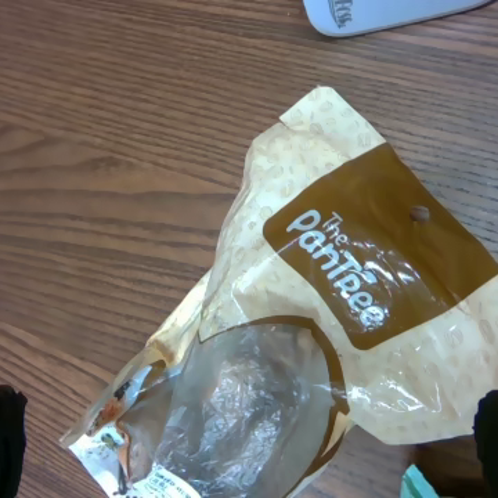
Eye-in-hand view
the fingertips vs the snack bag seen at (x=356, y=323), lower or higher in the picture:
Lower
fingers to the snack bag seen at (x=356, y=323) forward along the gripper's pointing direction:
7 centimetres
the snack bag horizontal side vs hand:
Right
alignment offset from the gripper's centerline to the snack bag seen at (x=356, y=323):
Right: 4 centimetres, down: 3 centimetres
